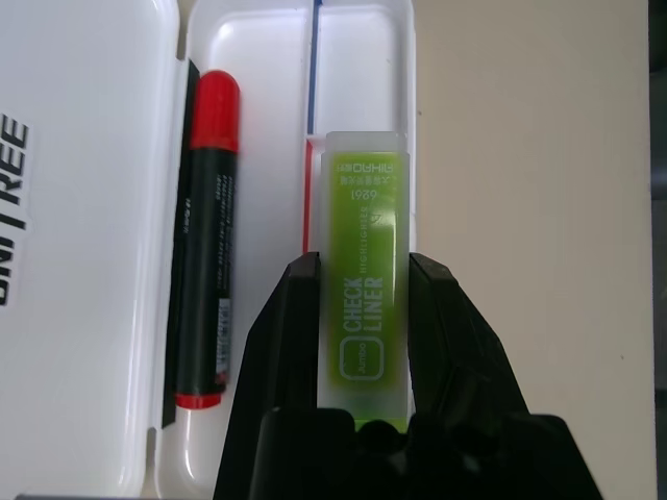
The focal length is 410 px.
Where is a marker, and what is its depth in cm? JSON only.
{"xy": [202, 377], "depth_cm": 14.2}
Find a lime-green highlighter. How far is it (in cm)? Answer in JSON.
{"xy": [365, 231], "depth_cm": 11.0}
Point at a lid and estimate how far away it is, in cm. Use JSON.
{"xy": [89, 67], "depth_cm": 13.5}
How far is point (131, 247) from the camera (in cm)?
14.6
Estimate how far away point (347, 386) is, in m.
0.107
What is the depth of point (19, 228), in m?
0.119
